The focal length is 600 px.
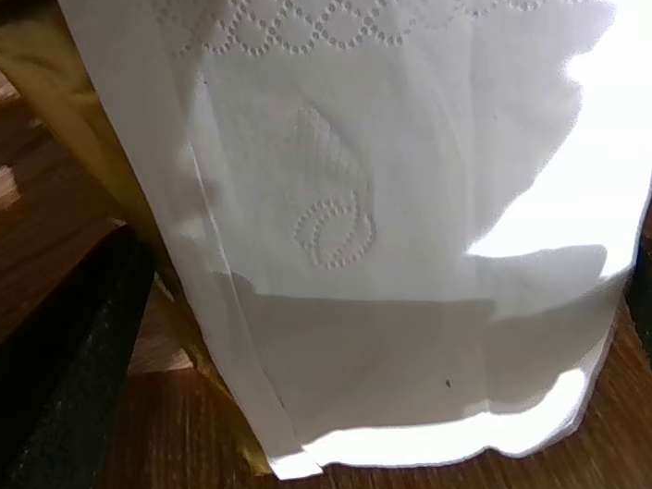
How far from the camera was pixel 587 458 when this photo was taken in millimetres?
164

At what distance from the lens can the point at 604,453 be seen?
0.162 metres

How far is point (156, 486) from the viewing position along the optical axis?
0.201 meters

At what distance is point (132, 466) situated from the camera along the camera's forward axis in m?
0.206

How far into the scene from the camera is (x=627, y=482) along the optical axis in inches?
6.10

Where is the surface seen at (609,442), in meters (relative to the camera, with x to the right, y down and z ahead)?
(0.079, 0.055, 0.163)

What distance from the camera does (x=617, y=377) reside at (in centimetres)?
17.1

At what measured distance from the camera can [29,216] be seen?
0.591ft

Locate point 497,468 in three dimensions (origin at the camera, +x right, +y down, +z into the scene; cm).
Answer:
(5.1, 6.6, 17.6)

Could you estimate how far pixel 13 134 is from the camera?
164mm

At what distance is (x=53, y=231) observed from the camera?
0.185 m
